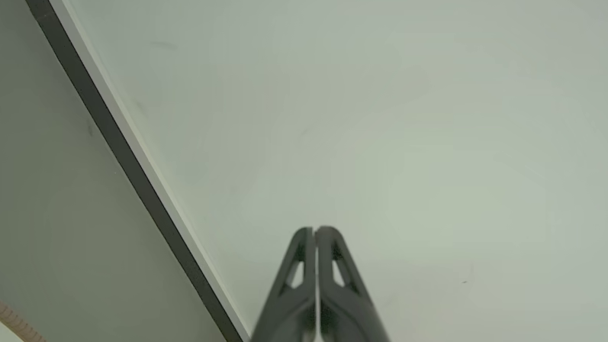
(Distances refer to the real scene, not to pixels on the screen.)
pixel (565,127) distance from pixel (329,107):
38.9 centimeters
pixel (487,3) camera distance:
54.9 centimeters
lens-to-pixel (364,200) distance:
70.1 centimeters
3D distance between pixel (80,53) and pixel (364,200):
55.6 centimeters
